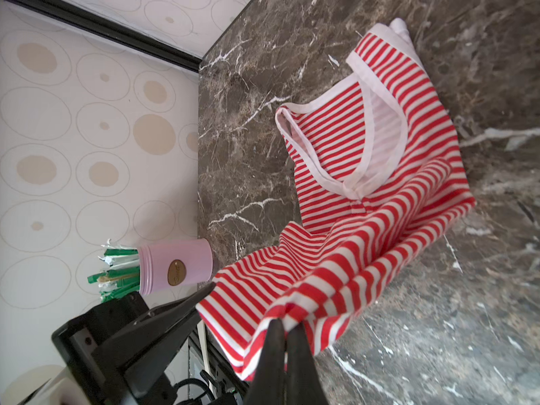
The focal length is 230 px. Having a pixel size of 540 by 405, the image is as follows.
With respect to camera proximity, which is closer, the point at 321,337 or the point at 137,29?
the point at 321,337

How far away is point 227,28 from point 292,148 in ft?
1.407

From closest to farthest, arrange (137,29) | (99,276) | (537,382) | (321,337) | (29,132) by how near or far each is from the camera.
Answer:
(321,337), (537,382), (99,276), (29,132), (137,29)

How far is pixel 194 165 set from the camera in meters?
0.722

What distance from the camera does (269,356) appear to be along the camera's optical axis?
2.85 inches

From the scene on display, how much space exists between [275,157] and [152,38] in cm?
52.1

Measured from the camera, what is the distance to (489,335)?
16.8 cm

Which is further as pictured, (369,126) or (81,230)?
(81,230)

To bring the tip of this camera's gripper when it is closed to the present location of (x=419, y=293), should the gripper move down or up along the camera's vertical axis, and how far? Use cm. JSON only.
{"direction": "down", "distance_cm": 3.2}

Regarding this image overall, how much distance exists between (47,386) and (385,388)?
0.280m

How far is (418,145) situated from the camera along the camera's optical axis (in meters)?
0.197

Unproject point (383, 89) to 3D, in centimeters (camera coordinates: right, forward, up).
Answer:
(11.6, 22.2, 10.7)

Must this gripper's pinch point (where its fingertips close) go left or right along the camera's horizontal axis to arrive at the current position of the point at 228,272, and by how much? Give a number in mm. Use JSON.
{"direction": "left", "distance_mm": 44}

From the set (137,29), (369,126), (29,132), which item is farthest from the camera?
(137,29)

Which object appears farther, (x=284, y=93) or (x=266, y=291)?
(x=284, y=93)

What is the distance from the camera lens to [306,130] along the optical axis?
1.025 ft

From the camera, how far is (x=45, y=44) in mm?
530

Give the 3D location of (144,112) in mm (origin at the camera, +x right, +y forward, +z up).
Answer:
(-337, 642, 228)

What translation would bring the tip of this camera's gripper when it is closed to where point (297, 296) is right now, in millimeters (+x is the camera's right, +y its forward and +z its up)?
(6, 5, 11)

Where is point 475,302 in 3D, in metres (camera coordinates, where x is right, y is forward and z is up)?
(0.170, 0.175, -0.077)

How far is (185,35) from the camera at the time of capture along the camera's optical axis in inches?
23.87

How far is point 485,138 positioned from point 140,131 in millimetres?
710

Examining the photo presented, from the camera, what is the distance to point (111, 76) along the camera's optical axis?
0.600 meters

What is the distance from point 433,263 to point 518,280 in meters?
0.055

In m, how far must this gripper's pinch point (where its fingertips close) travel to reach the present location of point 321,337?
0.018

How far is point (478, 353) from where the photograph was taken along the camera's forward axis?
174mm

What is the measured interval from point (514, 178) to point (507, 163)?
11mm
